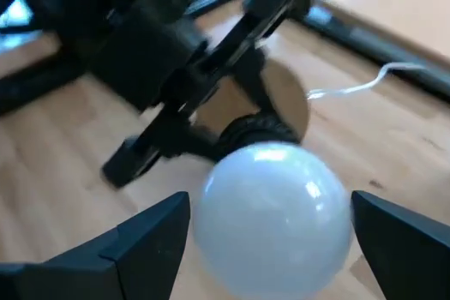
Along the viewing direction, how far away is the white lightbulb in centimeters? 9.1 cm
